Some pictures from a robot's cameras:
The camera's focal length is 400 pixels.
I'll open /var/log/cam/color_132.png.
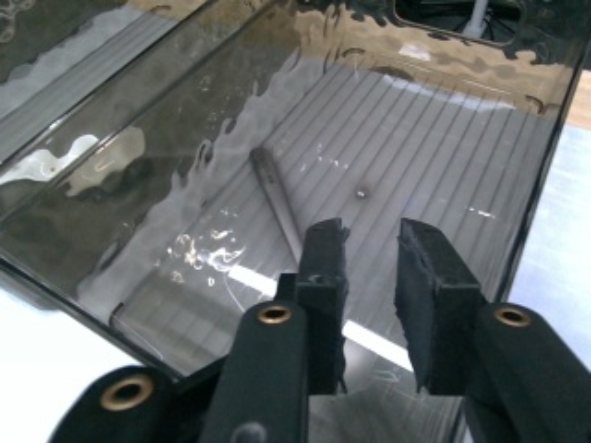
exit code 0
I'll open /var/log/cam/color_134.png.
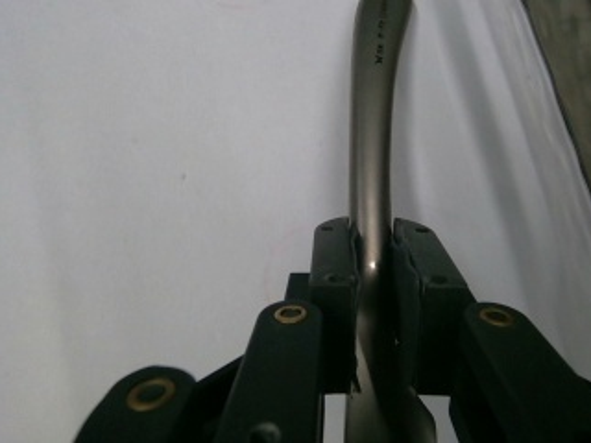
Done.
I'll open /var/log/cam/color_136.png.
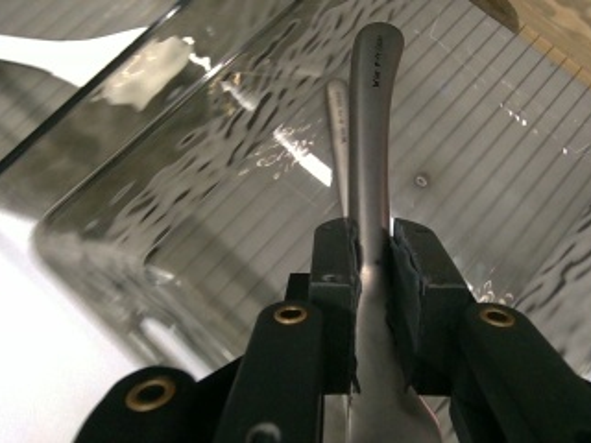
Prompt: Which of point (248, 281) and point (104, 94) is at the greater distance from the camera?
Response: point (248, 281)

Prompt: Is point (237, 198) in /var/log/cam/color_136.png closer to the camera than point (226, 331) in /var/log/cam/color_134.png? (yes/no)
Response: no

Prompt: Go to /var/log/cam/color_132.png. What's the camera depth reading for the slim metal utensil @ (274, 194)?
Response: 23.2 centimeters

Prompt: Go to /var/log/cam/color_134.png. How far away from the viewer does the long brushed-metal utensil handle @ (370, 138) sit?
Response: 10.0 centimeters

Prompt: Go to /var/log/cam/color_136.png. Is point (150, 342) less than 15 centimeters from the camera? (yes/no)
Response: no

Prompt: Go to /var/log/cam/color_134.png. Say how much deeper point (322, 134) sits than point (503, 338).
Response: 7.8 centimeters

